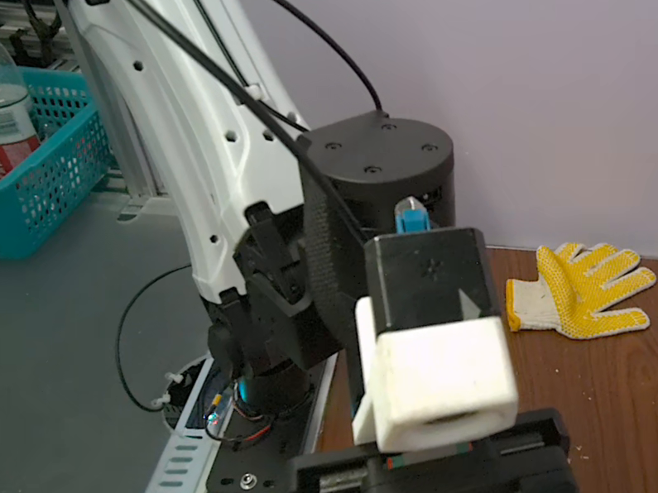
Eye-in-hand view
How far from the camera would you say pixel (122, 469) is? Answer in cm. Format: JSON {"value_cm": 53.4}
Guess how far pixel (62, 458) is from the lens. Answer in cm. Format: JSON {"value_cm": 55.4}
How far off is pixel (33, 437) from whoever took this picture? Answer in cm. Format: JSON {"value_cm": 57.5}
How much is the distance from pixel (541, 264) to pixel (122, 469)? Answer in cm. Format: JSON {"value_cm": 47.9}
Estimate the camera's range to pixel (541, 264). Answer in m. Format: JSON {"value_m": 0.647}
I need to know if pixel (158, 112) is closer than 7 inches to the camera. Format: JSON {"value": false}
